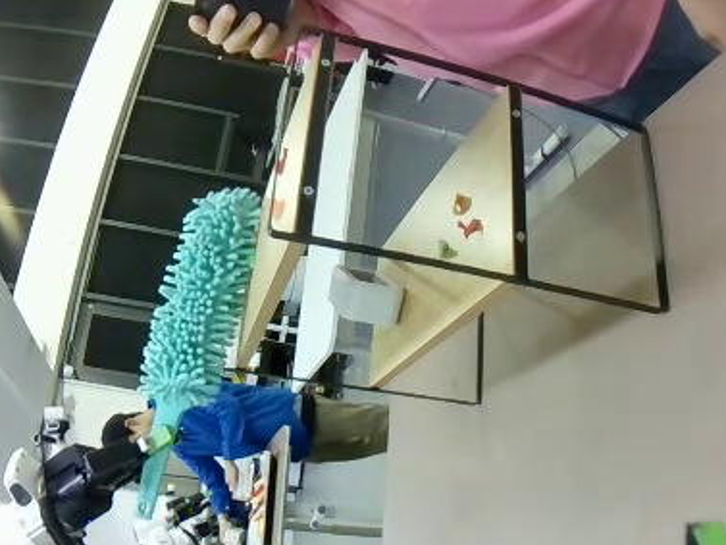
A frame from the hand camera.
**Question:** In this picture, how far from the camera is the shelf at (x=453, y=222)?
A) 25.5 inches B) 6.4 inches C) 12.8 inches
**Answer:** A

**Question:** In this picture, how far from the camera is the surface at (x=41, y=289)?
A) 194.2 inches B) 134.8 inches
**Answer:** A

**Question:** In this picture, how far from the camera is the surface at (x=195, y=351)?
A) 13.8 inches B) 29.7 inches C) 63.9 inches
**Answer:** B

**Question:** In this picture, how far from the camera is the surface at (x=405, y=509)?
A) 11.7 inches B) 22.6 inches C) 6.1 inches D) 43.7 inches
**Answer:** D

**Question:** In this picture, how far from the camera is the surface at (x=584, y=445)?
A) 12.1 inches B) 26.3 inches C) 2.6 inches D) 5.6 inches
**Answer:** B

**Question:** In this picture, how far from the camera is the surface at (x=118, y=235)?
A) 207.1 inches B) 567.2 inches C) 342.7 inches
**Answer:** A

